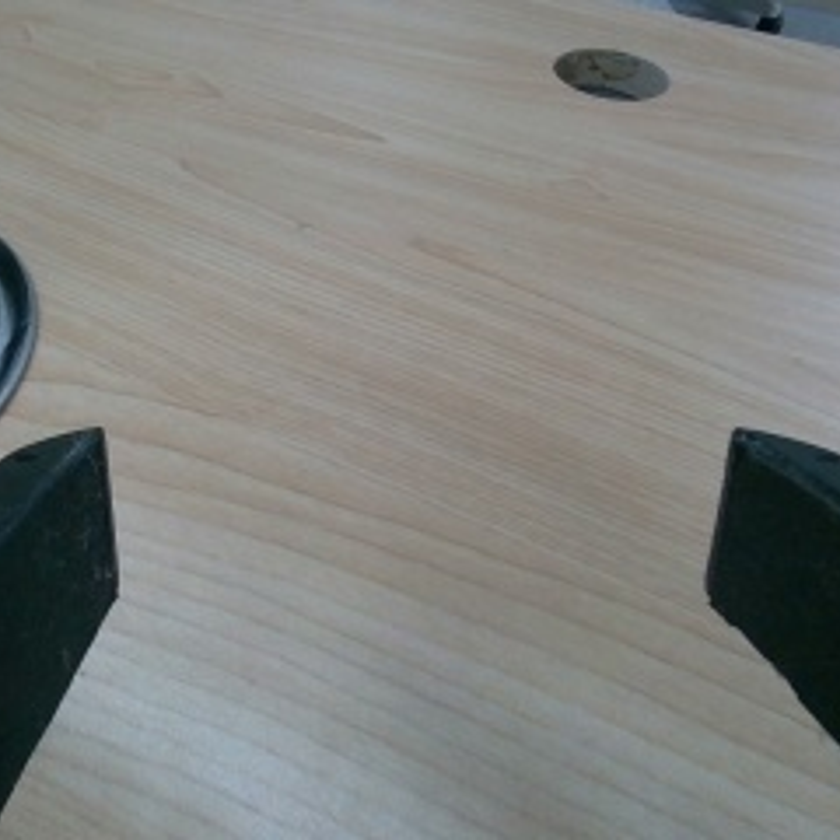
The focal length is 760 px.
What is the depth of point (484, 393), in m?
0.201
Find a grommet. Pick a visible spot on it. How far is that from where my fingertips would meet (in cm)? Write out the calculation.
Where the fingertips would meet: at (408, 464), depth ≈ 11.2 cm
Grommet: at (610, 71), depth ≈ 33.3 cm
Ahead = object depth − fingertip depth = 33.3 − 11.2 = 22.1 cm
Right of the fingertips ≈ 10.7 cm
Down from the fingertips ≈ -16.0 cm
Distance = √(ahead² + right² + down²) = √(22.1² + 10.7² + (-16.0)²) = 29.3 cm
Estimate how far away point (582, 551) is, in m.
0.170
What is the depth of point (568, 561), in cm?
16.8
